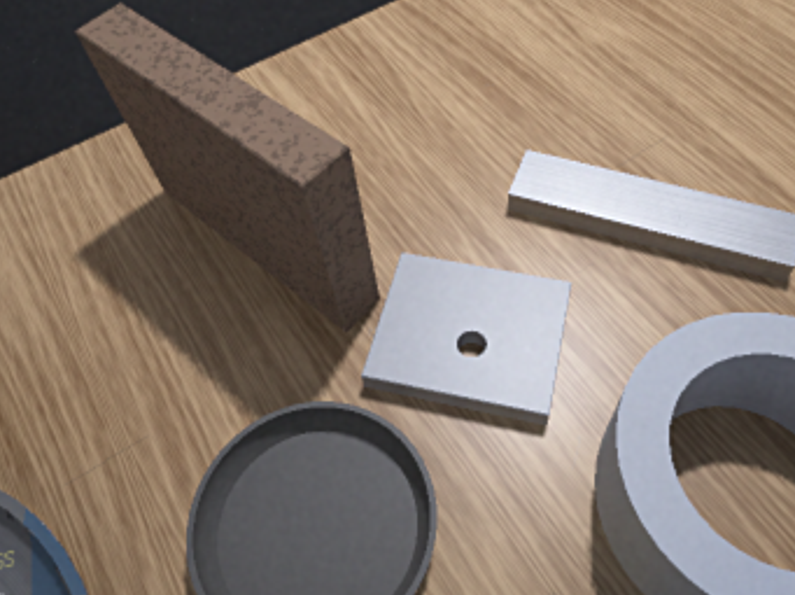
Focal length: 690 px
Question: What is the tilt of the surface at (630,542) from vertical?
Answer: approx. 0°

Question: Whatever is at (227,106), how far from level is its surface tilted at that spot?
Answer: approx. 0°

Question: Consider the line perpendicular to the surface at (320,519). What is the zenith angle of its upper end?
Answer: approx. 0°

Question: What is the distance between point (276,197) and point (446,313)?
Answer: approx. 9.5cm

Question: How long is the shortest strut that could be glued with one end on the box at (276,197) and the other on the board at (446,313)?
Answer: approx. 0.5cm

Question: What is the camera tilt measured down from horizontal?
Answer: approx. 57°

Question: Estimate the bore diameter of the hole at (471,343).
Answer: approx. 1.3cm

